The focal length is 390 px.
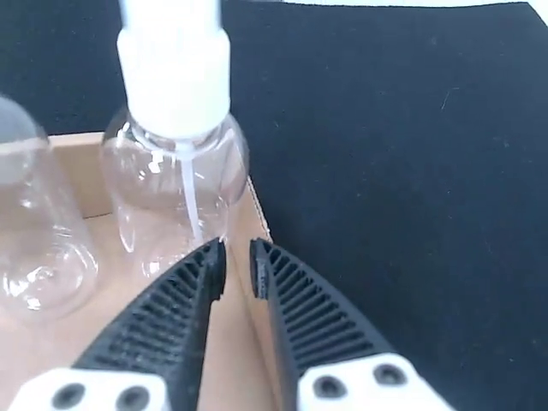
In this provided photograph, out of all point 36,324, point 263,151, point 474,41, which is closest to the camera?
point 36,324

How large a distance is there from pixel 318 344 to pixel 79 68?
22.9 centimetres

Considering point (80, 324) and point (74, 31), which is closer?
point (80, 324)

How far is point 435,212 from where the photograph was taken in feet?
0.735

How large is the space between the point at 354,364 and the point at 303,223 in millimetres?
130

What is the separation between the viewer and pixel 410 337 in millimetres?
183

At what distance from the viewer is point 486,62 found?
308 millimetres

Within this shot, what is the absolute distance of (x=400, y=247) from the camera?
0.682 ft

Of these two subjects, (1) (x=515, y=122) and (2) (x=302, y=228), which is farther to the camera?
(1) (x=515, y=122)

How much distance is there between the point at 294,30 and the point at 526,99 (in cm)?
18.4

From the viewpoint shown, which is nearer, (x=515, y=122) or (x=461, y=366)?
(x=461, y=366)

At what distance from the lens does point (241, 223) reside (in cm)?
17.0

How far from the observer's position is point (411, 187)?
23.1cm

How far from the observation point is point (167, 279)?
10.6 cm

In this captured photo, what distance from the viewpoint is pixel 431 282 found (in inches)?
7.90

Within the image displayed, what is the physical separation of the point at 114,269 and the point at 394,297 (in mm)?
133

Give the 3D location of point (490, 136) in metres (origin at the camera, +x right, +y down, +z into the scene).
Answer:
(0.152, -0.045, 0.269)

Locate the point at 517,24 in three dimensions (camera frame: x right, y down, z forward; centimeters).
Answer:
(22.1, -15.7, 34.5)

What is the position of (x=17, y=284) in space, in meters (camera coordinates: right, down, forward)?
(-0.102, 0.034, 0.158)

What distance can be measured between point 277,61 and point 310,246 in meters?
0.141

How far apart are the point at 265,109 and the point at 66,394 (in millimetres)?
200

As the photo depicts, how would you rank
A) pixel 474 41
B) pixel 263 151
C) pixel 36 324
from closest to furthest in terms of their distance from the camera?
pixel 36 324
pixel 263 151
pixel 474 41

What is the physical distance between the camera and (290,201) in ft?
0.700
